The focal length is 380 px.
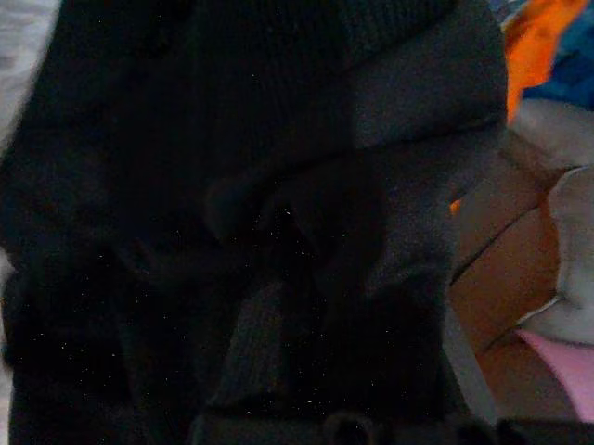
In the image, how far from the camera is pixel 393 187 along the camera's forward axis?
63mm

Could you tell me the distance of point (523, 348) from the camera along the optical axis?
46.8 centimetres

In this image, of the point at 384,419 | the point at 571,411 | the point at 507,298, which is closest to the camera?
the point at 384,419

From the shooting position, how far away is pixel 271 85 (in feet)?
0.233

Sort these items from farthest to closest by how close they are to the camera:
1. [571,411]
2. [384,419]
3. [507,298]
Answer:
[507,298]
[571,411]
[384,419]

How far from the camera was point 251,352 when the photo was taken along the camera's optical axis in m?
0.066

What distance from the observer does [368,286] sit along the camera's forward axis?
2.58 inches

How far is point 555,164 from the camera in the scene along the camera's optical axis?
1.760 ft

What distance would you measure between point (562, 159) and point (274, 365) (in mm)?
608

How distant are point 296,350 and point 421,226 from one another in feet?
0.101

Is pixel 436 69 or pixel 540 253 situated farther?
pixel 540 253

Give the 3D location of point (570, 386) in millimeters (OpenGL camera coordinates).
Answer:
(294, -182, -404)

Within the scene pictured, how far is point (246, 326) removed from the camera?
70 millimetres

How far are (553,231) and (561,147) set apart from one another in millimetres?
130

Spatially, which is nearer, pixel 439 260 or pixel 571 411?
pixel 439 260

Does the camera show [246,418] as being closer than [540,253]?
Yes

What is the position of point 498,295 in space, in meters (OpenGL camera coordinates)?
(0.303, -0.118, -0.563)

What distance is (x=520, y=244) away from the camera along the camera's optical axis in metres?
0.553

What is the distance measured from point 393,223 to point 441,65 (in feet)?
0.092

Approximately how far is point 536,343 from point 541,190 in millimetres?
222

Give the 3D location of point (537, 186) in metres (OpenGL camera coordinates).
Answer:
(0.355, 0.044, -0.553)

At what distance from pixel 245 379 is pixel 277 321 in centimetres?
1.2

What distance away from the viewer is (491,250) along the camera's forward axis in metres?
0.615
